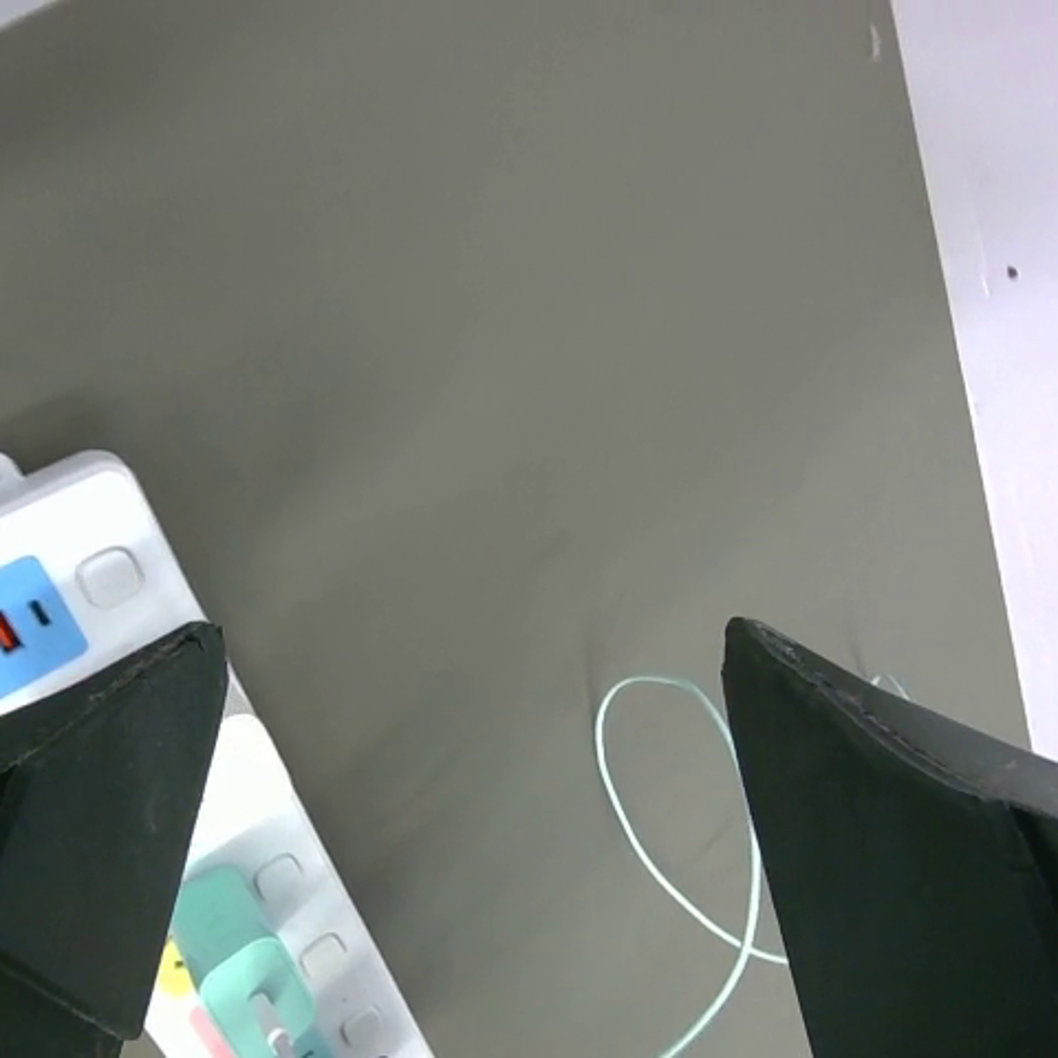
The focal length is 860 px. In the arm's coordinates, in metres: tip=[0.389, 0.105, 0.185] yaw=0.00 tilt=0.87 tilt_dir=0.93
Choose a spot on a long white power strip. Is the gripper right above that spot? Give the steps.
Long white power strip: pixel (36, 578)
Where the gripper would land: (187, 503)
Error right in the image: about -0.051 m
Error up in the image: about -0.010 m
Image right, in the arm's axes = (cos(yaw), sin(yaw)) = (cos(0.00), sin(0.00)) = (1.000, 0.000)
Image up, in the arm's axes = (-sin(yaw), cos(yaw)) = (0.000, 1.000)
Move = error right * image right + error up * image up = -0.051 * (1.000, 0.000) + (-0.010) * (0.000, 1.000) = (-0.051, -0.010) m
Target = tip + move = (0.389, 0.105) + (-0.051, -0.010) = (0.338, 0.095) m
Distance to move = sqrt((-0.051)^2 + (-0.010)^2) = 0.052 m
Lined up (within 0.02 m)? 0.052 >= 0.02, so no
